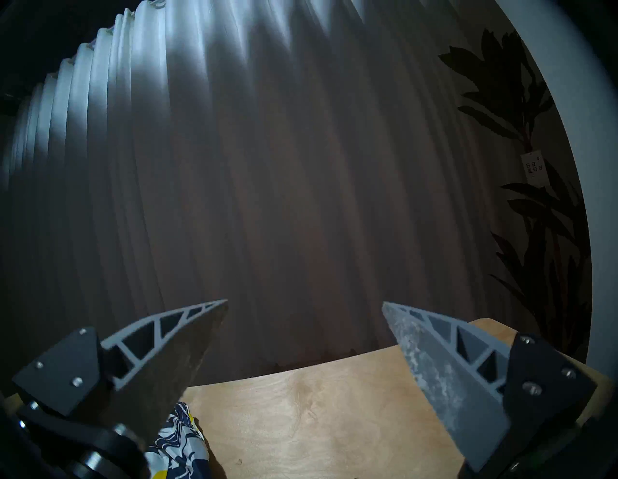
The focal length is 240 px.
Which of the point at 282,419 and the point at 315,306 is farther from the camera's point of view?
the point at 315,306

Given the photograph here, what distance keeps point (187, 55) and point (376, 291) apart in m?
1.551

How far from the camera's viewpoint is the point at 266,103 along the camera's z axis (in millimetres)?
1056

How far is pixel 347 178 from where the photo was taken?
0.995m

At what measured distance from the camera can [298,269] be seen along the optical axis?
41.12 inches

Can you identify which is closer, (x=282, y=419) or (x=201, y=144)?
(x=282, y=419)

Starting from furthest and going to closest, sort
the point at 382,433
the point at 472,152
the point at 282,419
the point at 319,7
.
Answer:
1. the point at 319,7
2. the point at 472,152
3. the point at 282,419
4. the point at 382,433

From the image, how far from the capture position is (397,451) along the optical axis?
18.9cm

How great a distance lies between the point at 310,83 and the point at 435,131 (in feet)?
1.962

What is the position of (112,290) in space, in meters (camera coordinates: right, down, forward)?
(-1.001, 0.277, 1.084)

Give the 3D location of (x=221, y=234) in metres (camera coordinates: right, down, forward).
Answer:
(-0.392, -0.014, 1.074)

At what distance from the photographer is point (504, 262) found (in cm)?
81.2

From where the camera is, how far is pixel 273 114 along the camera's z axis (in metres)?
1.050

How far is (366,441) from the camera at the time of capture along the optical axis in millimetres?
214

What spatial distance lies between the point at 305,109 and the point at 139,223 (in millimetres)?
966

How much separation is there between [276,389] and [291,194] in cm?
81.4

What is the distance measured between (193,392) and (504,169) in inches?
53.00

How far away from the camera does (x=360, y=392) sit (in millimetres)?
295

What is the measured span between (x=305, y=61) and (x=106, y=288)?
151.3 cm

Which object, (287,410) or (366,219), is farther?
(366,219)

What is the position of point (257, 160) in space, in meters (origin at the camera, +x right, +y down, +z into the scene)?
(-0.221, -0.352, 1.063)

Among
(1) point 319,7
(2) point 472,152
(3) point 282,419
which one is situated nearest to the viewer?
(3) point 282,419

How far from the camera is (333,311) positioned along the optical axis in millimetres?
1031
